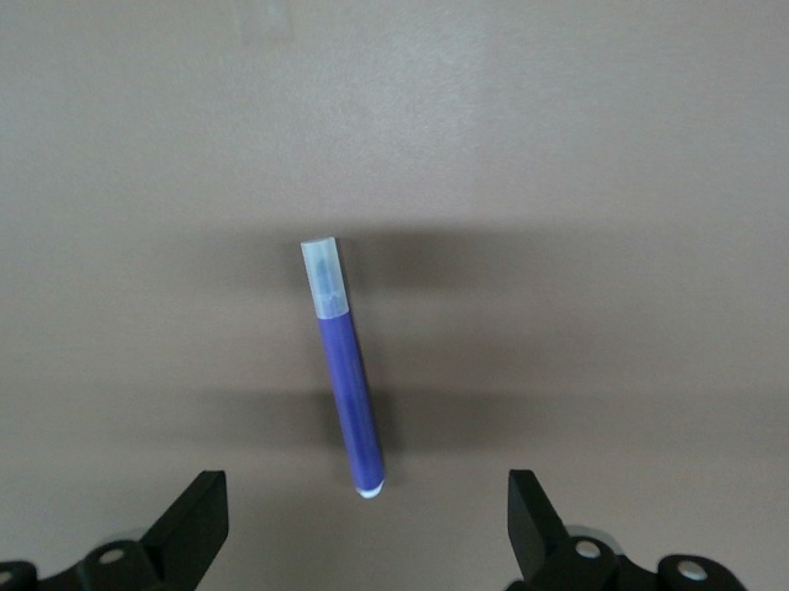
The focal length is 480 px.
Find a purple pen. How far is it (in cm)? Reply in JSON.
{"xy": [347, 369], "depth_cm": 21.7}
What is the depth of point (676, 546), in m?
0.251
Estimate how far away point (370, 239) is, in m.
0.215
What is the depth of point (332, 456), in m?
0.243
